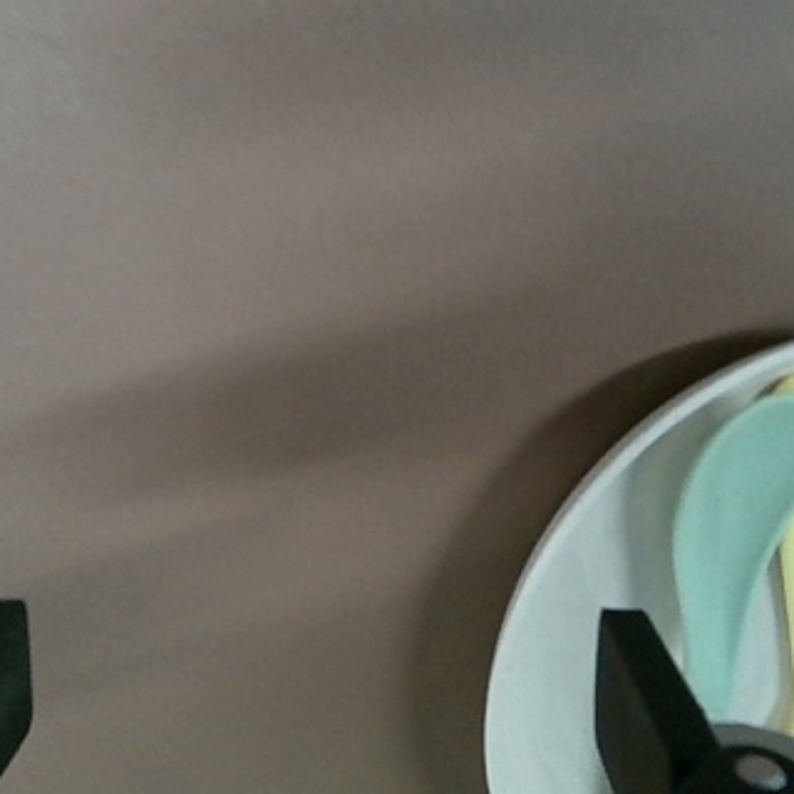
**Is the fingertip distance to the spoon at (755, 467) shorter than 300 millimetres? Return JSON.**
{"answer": true}

